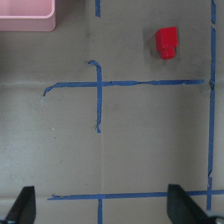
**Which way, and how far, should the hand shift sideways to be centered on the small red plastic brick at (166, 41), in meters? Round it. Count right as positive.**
+0.14

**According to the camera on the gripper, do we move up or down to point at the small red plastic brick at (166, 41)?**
up

